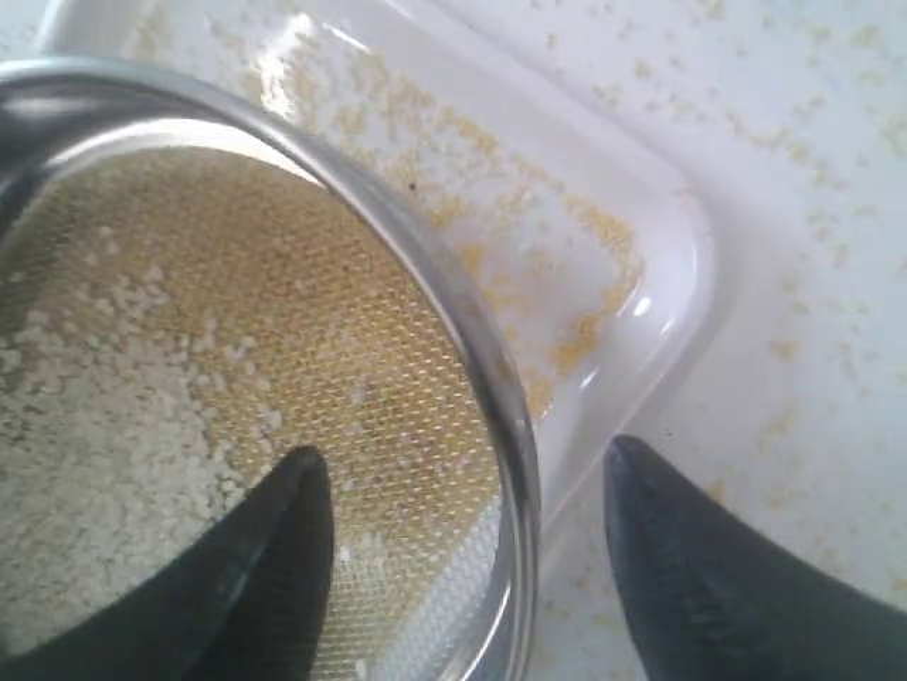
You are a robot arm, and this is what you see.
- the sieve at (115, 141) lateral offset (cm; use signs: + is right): -9
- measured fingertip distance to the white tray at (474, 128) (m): 0.10
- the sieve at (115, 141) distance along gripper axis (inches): 3
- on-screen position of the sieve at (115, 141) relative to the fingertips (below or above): above
